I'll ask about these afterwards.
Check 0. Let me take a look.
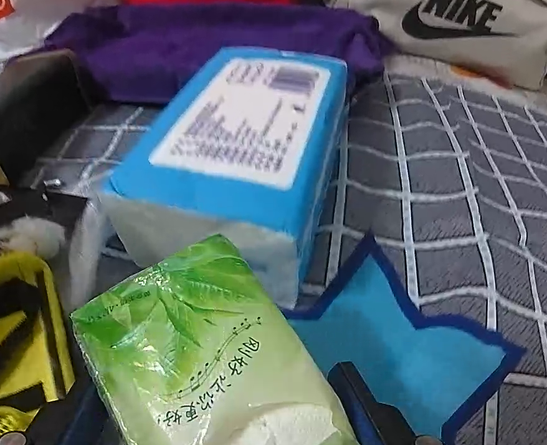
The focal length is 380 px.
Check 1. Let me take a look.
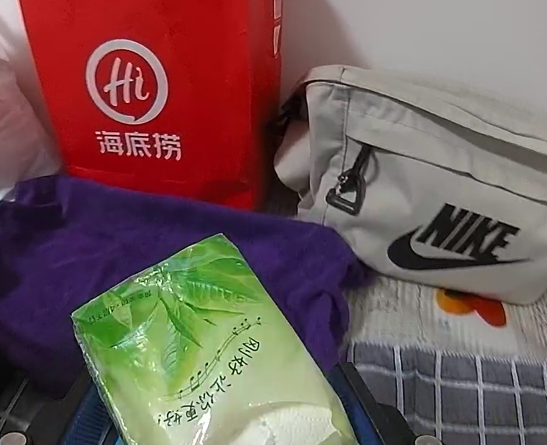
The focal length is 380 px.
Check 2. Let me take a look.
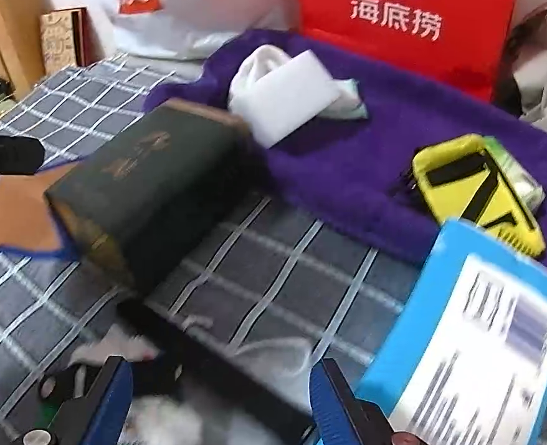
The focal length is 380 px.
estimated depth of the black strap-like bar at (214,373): 185 millimeters.
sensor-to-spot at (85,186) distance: 203 millimeters.
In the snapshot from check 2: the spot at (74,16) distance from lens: 676 millimeters.
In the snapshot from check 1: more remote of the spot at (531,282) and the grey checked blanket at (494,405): The spot at (531,282).
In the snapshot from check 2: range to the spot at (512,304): 156 millimeters.
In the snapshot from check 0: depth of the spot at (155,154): 167 millimeters.
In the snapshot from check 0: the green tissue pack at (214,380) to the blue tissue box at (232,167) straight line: 94 millimeters.
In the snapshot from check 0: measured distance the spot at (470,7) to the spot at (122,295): 446 millimeters.
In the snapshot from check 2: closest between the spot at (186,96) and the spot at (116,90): The spot at (186,96).
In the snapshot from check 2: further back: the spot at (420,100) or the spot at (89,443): The spot at (420,100).
